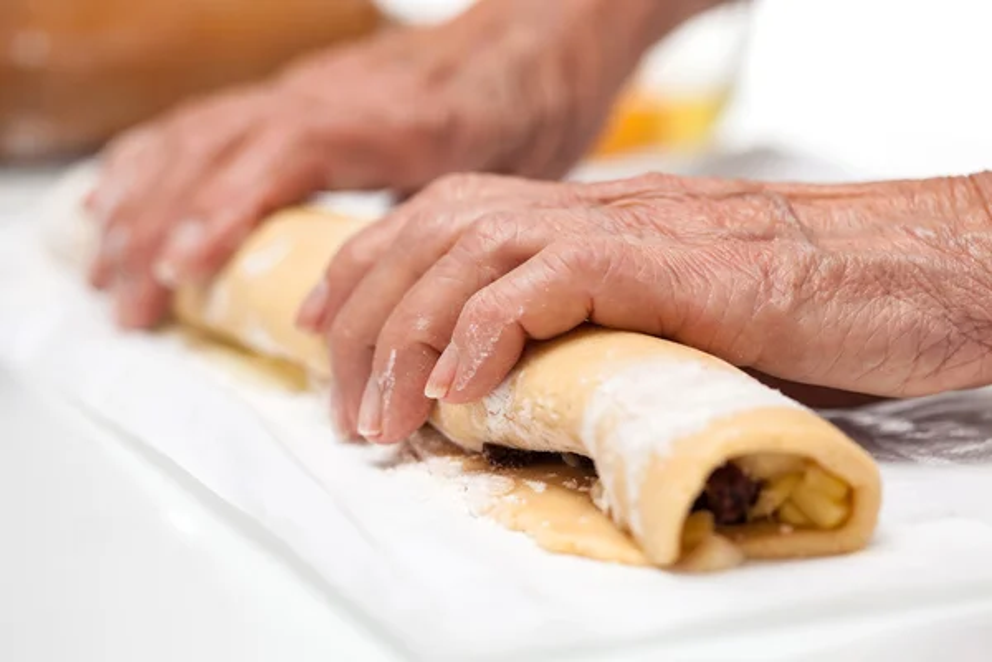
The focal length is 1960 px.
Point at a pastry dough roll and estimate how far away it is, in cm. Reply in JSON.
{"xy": [597, 414], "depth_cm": 68.7}
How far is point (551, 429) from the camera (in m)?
0.71
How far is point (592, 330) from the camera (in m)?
0.73
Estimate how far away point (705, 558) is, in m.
0.66
